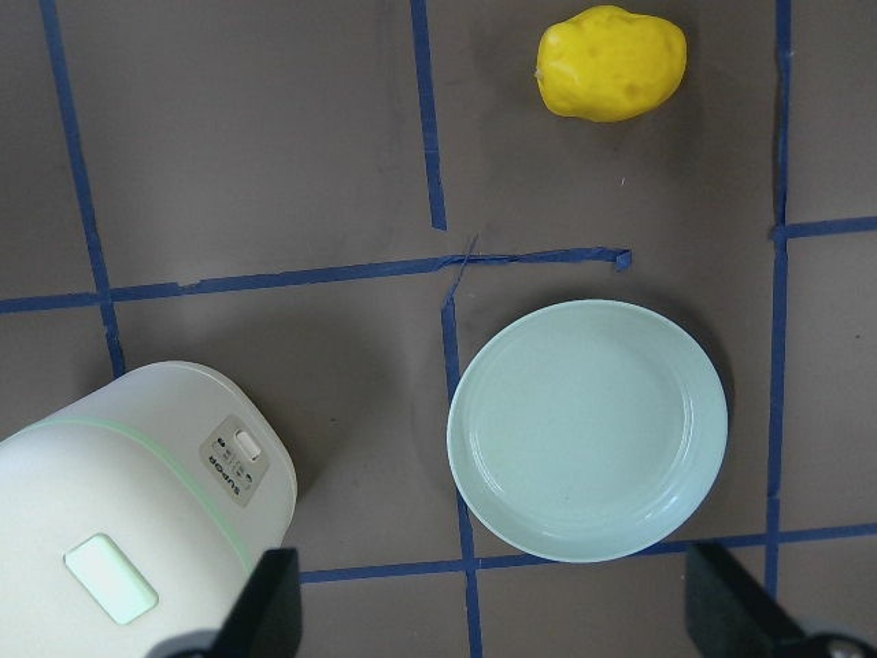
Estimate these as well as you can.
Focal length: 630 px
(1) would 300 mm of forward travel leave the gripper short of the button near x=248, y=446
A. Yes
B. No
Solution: B
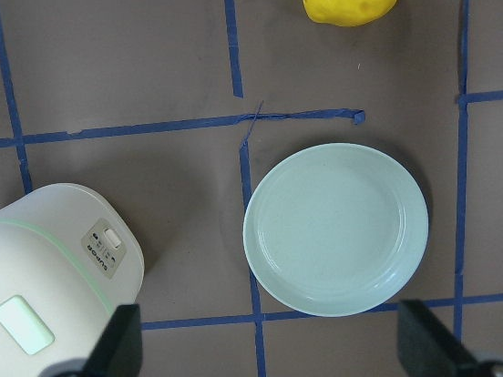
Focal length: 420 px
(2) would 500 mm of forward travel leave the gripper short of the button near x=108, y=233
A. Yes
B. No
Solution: B
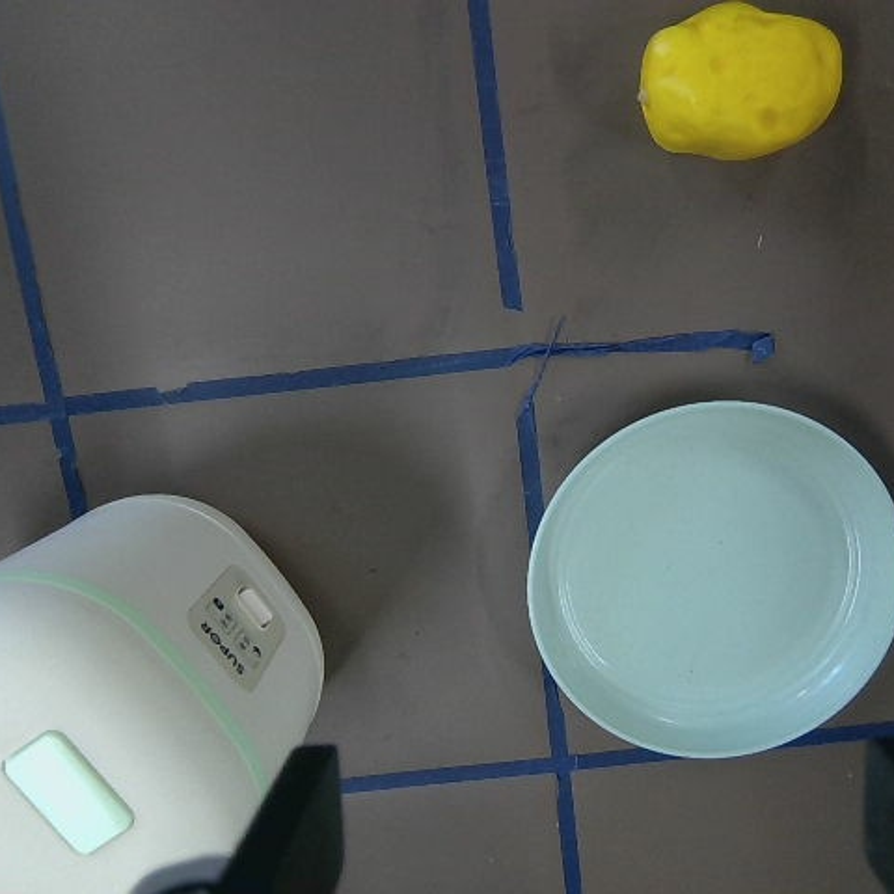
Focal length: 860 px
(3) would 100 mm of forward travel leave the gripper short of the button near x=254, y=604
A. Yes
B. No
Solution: A
